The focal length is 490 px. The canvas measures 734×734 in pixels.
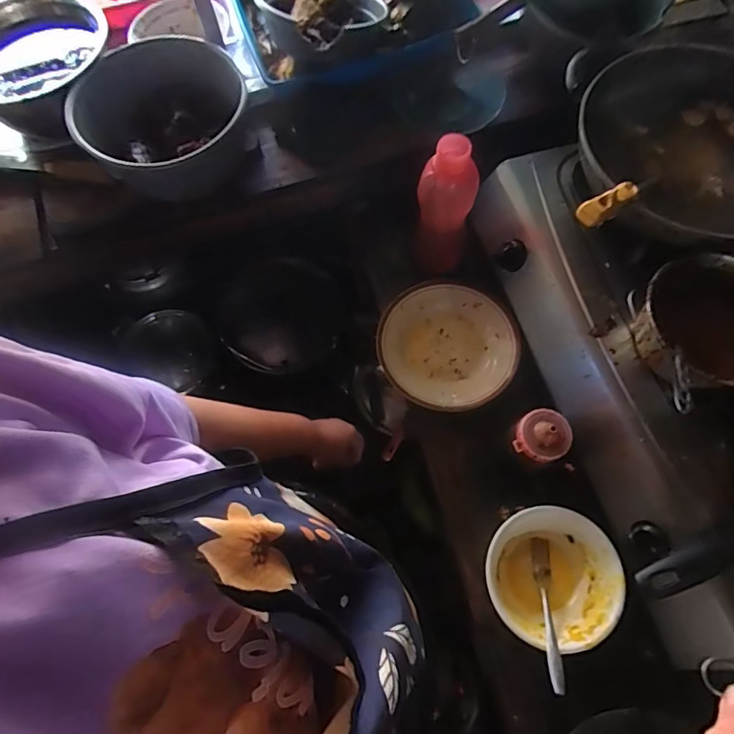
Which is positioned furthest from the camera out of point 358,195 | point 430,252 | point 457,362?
point 430,252

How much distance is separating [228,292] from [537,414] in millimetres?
1079

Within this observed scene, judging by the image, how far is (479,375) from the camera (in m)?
0.716

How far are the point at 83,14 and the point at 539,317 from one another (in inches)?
31.59

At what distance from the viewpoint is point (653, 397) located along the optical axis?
608 millimetres

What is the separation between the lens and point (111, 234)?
75.0 cm

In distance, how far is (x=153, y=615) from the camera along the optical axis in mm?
205

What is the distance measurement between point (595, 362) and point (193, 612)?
0.573 meters

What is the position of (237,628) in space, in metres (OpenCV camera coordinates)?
(-0.061, 0.124, 0.230)

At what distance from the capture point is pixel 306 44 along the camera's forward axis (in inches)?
29.14

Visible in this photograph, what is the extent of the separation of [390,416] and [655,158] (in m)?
0.838

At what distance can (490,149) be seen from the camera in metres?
0.831

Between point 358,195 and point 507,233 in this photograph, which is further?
point 358,195

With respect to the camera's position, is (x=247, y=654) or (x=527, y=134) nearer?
(x=247, y=654)

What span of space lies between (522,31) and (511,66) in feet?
0.179

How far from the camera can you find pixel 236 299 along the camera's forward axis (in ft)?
4.768

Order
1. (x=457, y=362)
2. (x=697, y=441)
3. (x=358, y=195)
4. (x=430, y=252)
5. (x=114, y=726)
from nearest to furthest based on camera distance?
1. (x=114, y=726)
2. (x=697, y=441)
3. (x=457, y=362)
4. (x=358, y=195)
5. (x=430, y=252)

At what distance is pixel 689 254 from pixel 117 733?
66.8 centimetres

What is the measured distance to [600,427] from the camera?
652 millimetres

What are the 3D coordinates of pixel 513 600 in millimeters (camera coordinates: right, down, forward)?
(190, 303, 629)

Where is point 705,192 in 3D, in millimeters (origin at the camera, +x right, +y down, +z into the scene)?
(441, -227, 633)

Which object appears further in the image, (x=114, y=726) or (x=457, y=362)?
(x=457, y=362)

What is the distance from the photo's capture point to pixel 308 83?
78.9 centimetres
